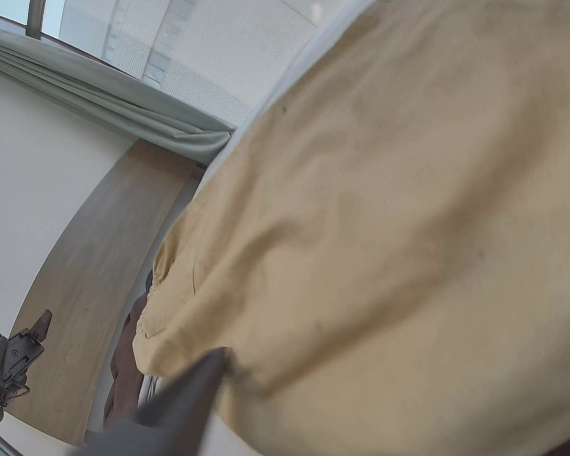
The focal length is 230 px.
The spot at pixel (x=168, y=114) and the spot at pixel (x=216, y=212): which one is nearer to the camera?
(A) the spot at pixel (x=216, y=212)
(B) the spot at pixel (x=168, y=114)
A
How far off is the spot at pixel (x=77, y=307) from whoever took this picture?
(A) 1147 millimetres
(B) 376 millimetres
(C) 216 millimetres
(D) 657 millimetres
D
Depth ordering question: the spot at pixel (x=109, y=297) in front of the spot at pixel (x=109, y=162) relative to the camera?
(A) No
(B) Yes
B
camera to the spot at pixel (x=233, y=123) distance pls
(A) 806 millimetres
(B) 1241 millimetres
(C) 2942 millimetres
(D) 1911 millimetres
B
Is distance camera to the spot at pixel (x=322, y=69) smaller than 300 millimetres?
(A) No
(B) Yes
B
